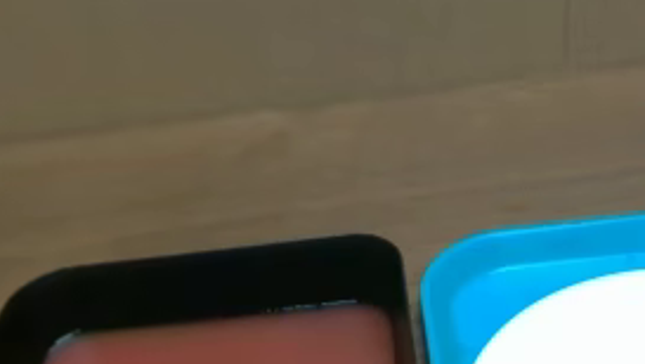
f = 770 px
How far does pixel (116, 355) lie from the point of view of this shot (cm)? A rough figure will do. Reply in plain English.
Roughly 37 centimetres.
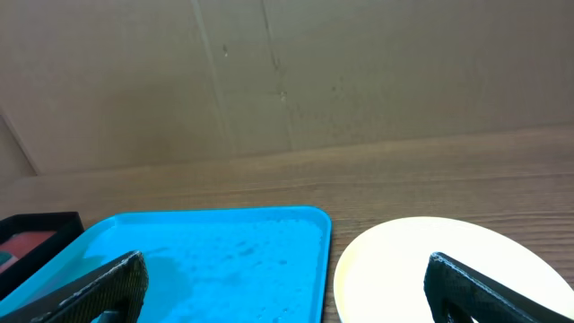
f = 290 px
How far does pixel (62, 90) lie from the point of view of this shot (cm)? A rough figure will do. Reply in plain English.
Roughly 74 centimetres.
